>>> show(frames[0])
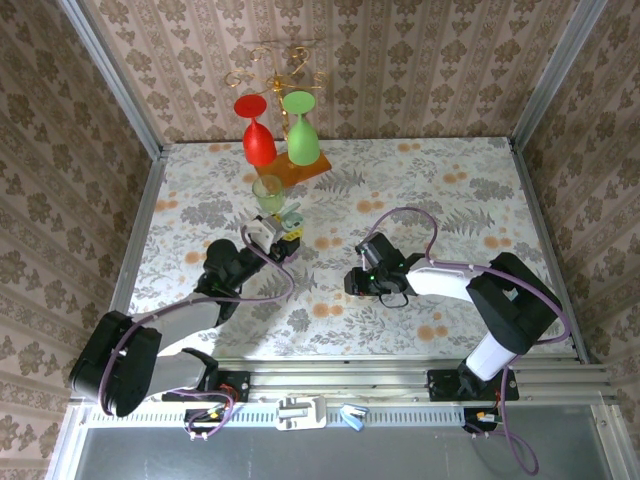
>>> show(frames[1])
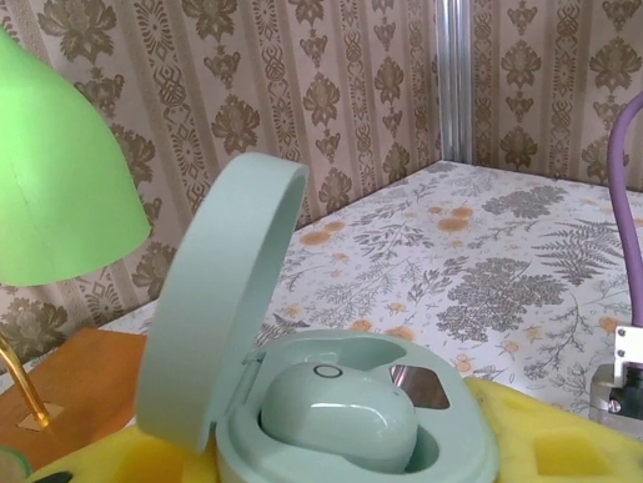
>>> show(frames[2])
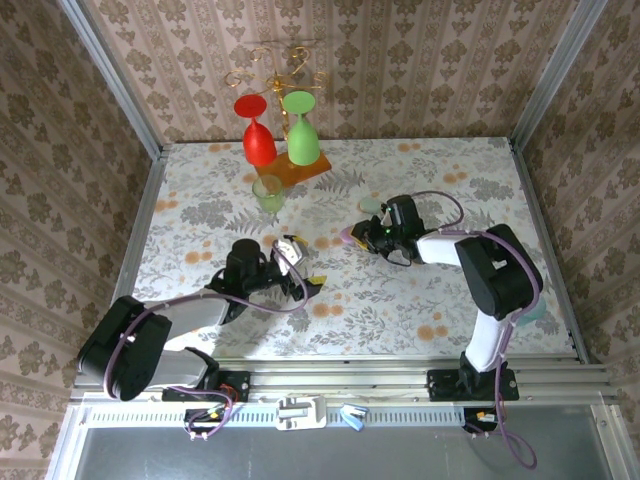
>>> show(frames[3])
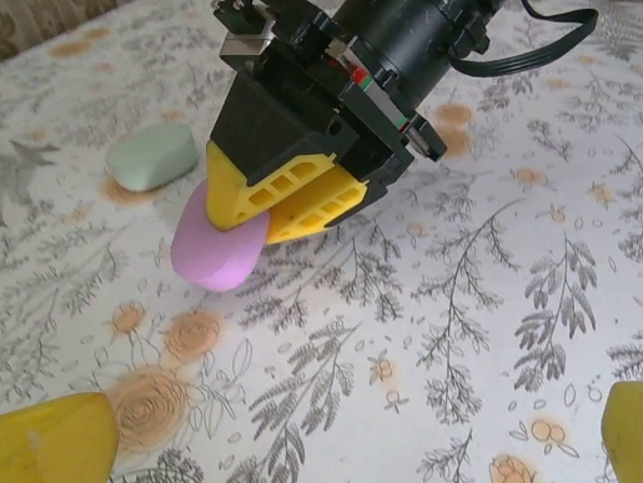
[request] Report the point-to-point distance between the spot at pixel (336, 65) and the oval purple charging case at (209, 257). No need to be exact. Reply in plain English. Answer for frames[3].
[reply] roughly 10cm
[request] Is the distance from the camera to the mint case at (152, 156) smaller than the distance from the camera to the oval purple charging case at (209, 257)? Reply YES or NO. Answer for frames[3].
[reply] NO
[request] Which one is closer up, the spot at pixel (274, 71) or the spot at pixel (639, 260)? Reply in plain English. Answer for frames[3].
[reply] Closer: the spot at pixel (274, 71)
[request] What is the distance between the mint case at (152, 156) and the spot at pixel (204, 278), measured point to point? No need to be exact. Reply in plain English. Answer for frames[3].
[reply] Straight line: 13cm.
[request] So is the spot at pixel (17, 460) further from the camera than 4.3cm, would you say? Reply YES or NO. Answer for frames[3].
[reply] YES
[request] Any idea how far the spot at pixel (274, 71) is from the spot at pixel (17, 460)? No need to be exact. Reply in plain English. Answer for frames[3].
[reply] approx 19cm
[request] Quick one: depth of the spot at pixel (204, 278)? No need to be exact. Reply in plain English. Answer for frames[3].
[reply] Estimated at 23cm.
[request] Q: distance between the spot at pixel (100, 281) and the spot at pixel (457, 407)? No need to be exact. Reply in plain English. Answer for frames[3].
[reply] ~20cm
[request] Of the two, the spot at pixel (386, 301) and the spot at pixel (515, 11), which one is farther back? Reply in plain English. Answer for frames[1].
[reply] The spot at pixel (515, 11) is the farther one.
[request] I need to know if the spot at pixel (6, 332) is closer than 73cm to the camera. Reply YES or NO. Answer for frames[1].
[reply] YES
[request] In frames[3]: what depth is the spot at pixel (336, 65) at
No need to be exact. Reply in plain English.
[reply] Approximately 19cm.
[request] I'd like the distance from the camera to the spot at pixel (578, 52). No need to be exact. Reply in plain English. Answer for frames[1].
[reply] 67cm.
